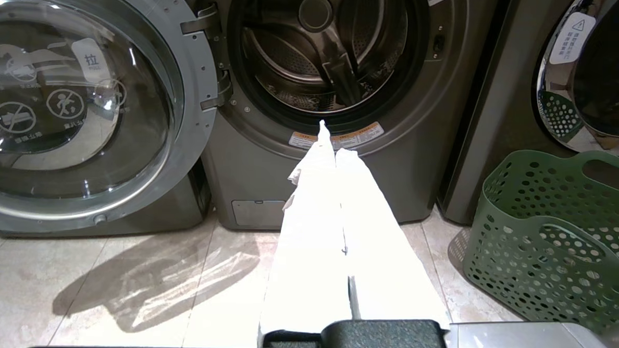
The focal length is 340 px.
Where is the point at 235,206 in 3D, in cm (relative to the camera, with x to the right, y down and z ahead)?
(-22.1, 9.4, 100.4)

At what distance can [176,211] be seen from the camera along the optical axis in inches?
40.57

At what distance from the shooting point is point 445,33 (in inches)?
29.31

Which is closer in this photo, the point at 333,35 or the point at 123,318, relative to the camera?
the point at 123,318

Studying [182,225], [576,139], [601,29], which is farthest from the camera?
[182,225]

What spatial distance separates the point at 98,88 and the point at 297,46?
699 mm

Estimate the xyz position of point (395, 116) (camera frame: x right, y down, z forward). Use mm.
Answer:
(213, -146, 860)

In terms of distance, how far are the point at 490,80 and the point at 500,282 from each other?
19.43 inches

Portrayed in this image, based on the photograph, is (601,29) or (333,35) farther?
(333,35)

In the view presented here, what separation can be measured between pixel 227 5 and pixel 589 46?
2.445 ft

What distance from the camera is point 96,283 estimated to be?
3.174 ft

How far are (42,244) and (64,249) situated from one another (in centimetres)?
8.6

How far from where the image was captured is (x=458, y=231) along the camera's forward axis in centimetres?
108.1

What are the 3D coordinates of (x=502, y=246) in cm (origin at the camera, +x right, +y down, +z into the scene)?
(43.7, 16.4, 78.1)

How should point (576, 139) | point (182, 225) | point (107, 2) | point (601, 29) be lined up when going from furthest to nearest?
point (182, 225), point (576, 139), point (601, 29), point (107, 2)

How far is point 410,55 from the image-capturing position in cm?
80.0

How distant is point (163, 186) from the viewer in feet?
2.454

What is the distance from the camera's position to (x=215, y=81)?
0.699 meters

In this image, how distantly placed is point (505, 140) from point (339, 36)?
596 mm

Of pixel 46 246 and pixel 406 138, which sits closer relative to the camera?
pixel 406 138

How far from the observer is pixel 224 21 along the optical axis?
2.310 ft

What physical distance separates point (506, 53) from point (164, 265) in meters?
1.048

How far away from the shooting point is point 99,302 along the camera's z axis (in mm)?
925
